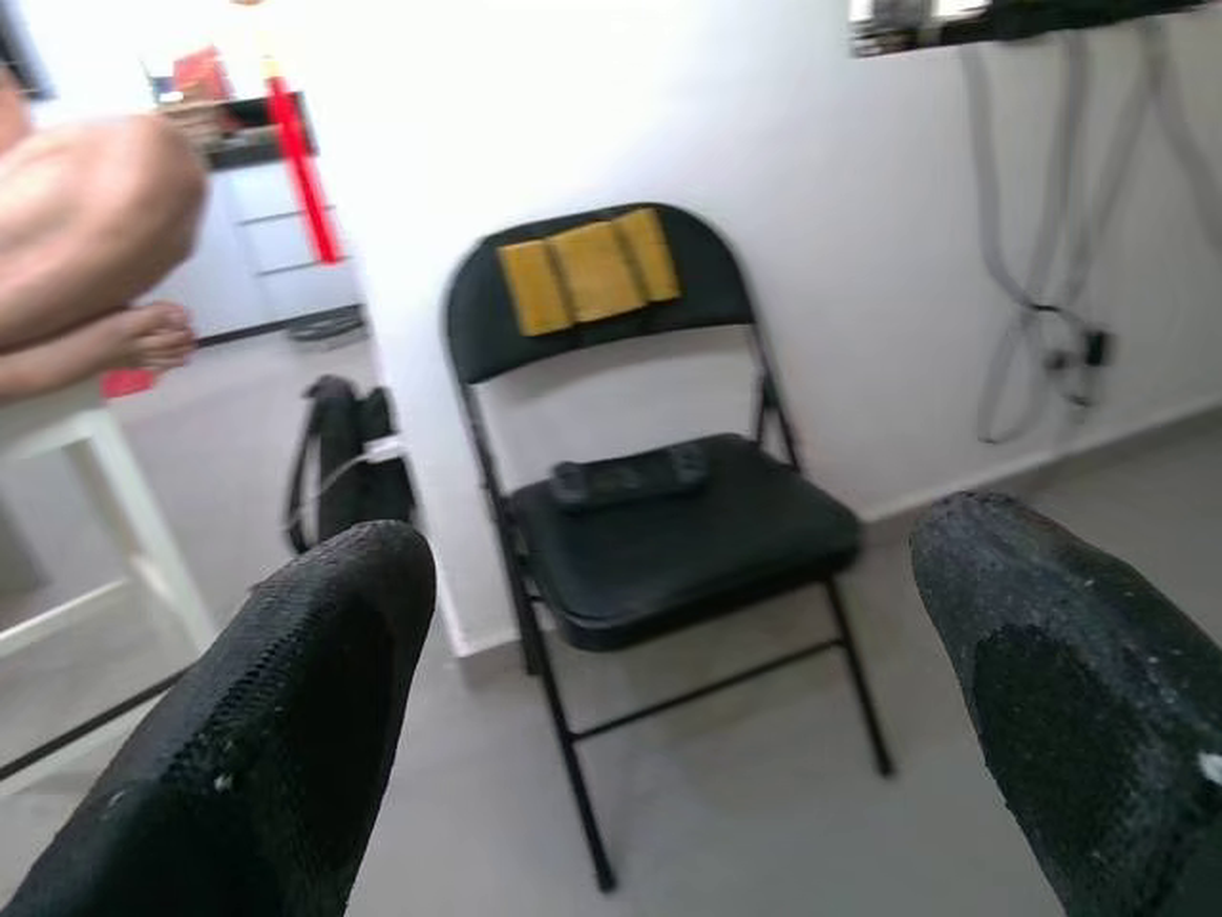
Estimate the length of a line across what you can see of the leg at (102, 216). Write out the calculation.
Physical size: about 19.7 cm
Opposite edges: (102, 127), (102, 314)
Apparent size = 314 - 127 = 187 px
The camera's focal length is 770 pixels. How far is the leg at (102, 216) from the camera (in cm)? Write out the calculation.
Distance from the camera = focal length * physical size / apparent size = 770 * 19.7 / 187 = 81.1 cm
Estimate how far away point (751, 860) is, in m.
0.899
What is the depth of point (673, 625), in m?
0.834
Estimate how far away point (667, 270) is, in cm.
99.3
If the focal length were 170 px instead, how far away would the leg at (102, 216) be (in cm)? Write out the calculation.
Distance from the camera = focal length * physical size / apparent size = 170 * 19.7 / 187 = 17.9 cm
